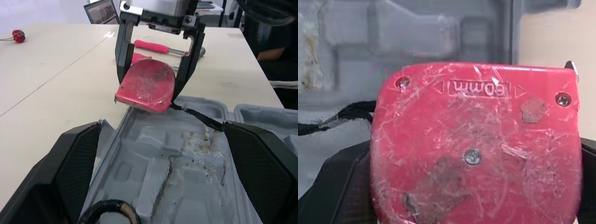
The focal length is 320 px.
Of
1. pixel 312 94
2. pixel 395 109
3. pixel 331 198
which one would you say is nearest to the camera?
pixel 331 198

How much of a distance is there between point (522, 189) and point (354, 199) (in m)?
0.041

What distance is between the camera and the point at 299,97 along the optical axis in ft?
0.413

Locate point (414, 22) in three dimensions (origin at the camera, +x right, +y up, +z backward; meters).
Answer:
(-0.013, 0.034, -0.124)

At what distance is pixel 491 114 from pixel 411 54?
5.2cm

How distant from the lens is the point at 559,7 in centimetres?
12.0

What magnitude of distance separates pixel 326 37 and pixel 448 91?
6.3cm

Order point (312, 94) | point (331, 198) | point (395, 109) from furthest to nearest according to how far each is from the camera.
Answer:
point (312, 94), point (395, 109), point (331, 198)

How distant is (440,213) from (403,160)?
0.016 meters

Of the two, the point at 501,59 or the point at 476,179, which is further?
the point at 501,59

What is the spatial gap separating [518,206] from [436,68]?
0.043m

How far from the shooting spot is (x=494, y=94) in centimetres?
9.0

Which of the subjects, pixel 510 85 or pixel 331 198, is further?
pixel 510 85

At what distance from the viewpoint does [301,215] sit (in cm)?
6.3

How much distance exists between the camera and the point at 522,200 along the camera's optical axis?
80mm

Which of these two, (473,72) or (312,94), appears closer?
(473,72)

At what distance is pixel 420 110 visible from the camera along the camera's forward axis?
0.287 feet

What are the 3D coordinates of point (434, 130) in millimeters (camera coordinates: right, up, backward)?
(-3, -5, -85)

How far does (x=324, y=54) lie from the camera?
12.6 cm

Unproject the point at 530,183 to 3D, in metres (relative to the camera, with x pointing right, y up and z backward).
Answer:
(0.021, -0.018, -0.082)

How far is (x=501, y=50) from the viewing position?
5.36 inches

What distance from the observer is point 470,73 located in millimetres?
91

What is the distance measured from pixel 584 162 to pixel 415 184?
0.047 metres
